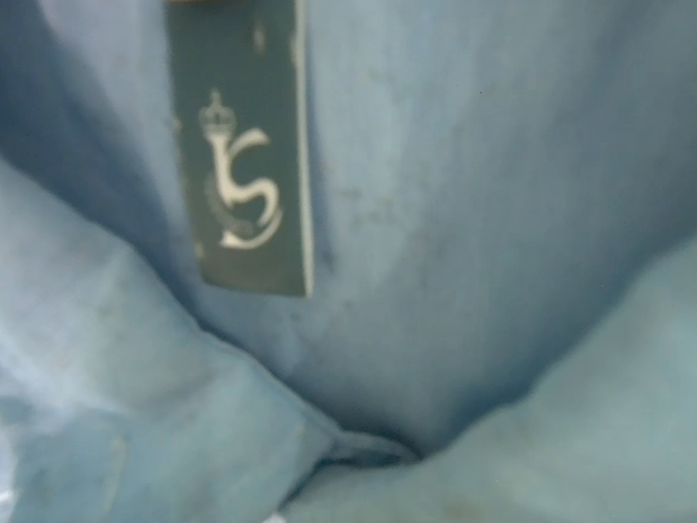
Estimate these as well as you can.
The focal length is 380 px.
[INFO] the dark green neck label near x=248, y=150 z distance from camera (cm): 7
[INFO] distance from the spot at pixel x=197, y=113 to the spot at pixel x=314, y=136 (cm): 2
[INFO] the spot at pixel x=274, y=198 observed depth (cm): 7
